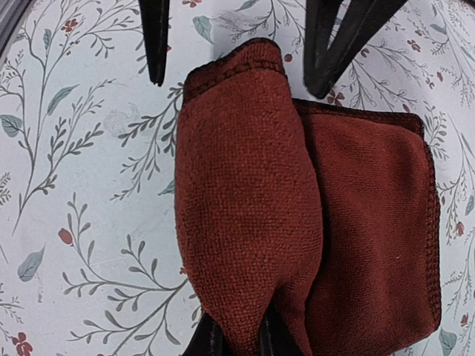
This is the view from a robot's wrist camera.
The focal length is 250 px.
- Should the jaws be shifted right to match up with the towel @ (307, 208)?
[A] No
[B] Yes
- B
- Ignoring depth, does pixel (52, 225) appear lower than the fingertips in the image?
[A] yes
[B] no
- B
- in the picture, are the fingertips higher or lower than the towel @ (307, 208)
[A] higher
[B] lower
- B
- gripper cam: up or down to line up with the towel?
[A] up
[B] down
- A
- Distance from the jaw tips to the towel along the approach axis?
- 0.8 centimeters.
